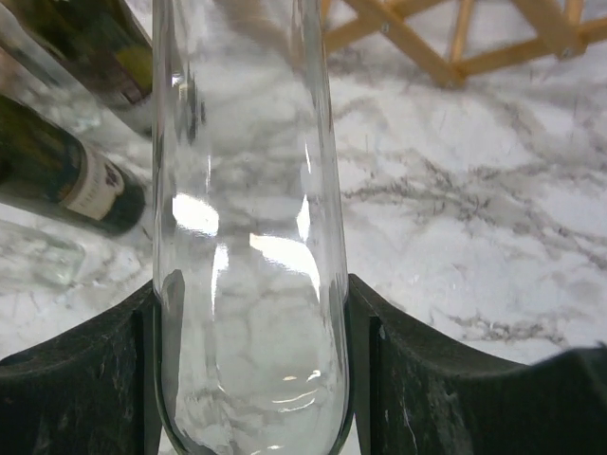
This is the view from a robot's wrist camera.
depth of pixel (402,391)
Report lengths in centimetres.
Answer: 7.1 cm
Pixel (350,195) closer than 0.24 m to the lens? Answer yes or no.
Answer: No
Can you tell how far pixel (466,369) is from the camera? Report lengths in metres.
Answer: 0.067 m
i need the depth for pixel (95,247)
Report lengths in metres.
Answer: 0.440 m
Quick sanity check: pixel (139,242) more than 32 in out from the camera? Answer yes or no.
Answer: No
